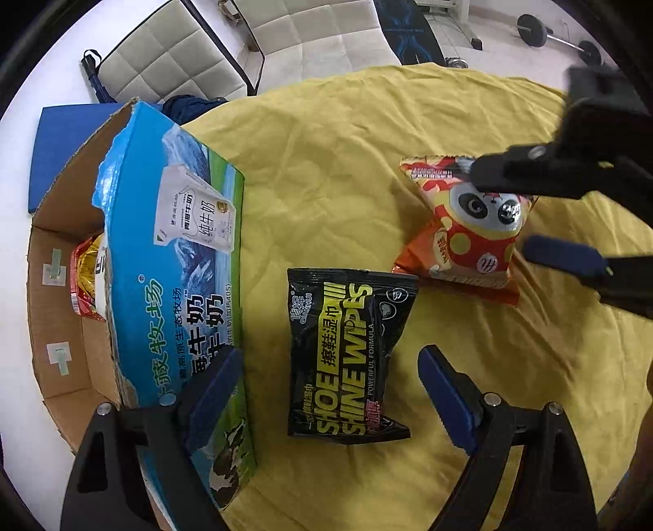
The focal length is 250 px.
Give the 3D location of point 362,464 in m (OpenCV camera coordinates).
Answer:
(0.026, 0.137, 0.146)

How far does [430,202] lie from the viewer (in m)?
0.113

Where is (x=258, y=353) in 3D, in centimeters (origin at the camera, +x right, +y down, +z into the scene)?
(-4.9, 5.3, 16.8)

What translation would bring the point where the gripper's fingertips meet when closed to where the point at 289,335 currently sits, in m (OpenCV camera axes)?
(-0.025, 0.003, 0.032)

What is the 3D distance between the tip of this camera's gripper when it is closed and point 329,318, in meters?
0.013

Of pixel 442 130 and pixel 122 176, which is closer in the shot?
pixel 122 176

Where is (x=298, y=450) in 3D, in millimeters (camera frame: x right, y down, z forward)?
(-22, 131, 158)

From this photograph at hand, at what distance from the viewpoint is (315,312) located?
0.136 meters

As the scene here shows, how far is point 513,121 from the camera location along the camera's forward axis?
0.411 feet

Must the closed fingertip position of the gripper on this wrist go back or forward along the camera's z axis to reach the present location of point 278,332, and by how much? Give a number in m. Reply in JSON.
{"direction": "forward", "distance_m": 0.034}

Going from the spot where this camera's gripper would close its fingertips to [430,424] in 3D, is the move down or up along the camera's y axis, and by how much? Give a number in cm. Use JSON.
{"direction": "down", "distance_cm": 6.3}

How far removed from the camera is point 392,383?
5.72 inches

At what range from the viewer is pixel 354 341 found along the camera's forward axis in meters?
0.130

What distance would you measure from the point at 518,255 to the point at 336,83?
18.7cm

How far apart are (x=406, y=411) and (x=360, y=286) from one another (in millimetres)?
90

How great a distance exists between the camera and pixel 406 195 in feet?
0.475

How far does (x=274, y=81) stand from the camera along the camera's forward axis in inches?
21.39

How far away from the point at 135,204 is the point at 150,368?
73 mm

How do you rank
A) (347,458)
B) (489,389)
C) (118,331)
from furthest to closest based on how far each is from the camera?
(347,458) > (489,389) > (118,331)

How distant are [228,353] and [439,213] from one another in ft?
0.384

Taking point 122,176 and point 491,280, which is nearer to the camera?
point 122,176

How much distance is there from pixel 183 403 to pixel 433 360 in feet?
0.323

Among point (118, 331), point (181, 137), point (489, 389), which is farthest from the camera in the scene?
point (489, 389)

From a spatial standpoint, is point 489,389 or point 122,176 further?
point 489,389

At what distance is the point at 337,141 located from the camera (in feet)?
0.502

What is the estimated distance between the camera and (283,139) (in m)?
0.162

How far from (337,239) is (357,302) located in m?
0.046
